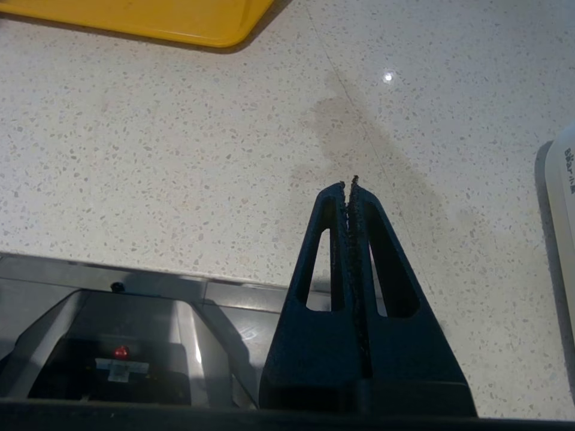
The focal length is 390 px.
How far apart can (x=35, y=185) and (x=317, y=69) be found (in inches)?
9.50

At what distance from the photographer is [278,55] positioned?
0.339 m

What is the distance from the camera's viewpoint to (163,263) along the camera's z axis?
288 mm

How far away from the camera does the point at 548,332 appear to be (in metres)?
0.283

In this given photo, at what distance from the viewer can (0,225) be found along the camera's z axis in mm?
289

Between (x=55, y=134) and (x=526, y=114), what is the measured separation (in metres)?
0.395

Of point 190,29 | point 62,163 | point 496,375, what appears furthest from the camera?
point 190,29

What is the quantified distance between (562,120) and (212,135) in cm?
30.9

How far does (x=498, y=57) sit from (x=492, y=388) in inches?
11.29

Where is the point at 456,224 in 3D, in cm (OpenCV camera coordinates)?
(13.6, 0.7, 30.4)

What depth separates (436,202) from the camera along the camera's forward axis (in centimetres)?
30.8

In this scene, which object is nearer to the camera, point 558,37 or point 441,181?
point 441,181

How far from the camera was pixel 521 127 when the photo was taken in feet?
1.080

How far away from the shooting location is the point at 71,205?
296mm

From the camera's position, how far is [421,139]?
0.323 metres

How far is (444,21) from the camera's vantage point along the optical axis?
1.165 feet

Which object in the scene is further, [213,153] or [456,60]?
[456,60]

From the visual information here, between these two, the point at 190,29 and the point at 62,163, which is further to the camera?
the point at 190,29

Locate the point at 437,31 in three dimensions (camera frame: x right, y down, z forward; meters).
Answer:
(0.139, -0.171, 0.352)

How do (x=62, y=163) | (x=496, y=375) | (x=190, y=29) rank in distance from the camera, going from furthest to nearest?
(x=190, y=29), (x=62, y=163), (x=496, y=375)

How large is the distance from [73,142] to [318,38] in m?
0.222

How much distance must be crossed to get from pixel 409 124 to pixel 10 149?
1.041 ft

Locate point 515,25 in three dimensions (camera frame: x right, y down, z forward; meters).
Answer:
(0.218, -0.182, 0.357)
